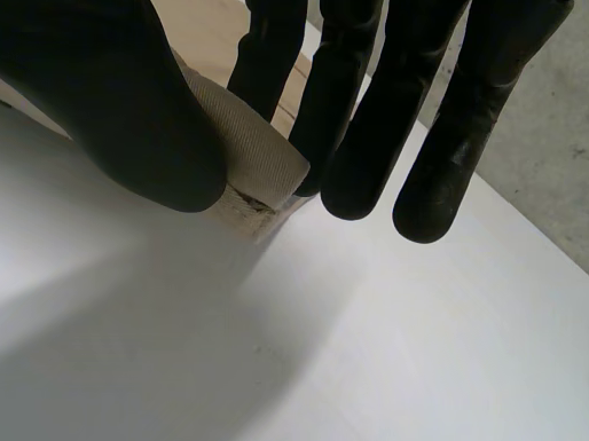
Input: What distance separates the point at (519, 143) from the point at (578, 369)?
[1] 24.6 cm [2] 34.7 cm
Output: 2
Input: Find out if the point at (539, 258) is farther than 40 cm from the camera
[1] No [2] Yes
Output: 2
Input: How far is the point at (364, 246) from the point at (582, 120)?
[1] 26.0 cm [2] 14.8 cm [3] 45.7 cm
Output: 3
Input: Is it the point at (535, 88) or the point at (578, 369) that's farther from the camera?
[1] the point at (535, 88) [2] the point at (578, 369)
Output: 1
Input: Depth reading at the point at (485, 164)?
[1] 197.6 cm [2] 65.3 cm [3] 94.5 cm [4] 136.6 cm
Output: 2
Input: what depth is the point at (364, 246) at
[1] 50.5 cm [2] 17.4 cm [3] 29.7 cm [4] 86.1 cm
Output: 3
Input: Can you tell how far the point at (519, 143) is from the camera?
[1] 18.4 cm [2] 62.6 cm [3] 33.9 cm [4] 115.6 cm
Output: 2
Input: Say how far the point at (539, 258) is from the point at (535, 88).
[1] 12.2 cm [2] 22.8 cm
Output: 2
